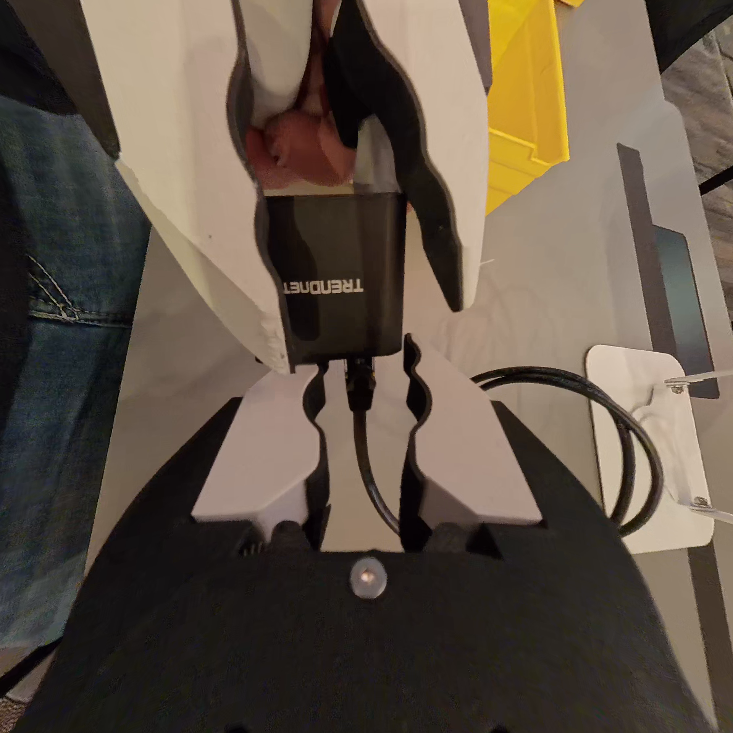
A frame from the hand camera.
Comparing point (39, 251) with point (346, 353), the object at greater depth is point (39, 251).
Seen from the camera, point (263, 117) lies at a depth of 10.9 cm.
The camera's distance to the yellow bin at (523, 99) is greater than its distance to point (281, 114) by 20.2 cm.
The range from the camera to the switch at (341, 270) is 9.2 cm.
